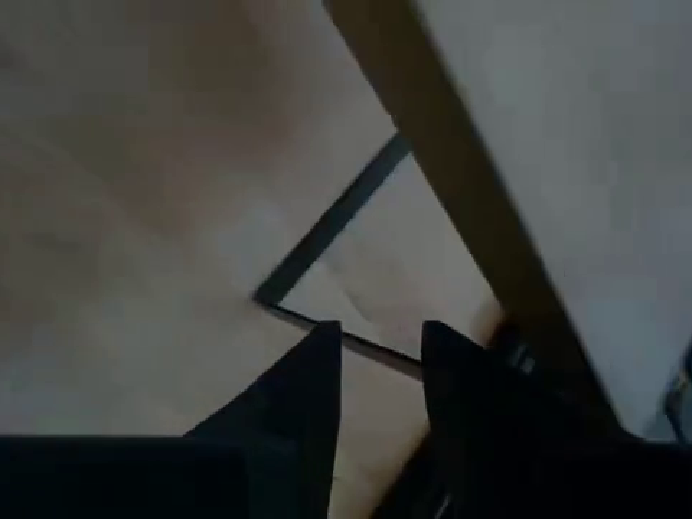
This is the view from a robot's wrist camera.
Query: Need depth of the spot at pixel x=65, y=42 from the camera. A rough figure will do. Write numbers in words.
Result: fifteen centimetres
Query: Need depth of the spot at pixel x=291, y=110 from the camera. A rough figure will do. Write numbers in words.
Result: twenty-one centimetres
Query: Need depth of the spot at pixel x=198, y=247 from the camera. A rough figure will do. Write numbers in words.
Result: nineteen centimetres
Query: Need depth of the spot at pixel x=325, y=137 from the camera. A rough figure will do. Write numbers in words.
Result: twenty-two centimetres
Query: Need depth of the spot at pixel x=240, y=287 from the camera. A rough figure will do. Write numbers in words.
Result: twenty centimetres
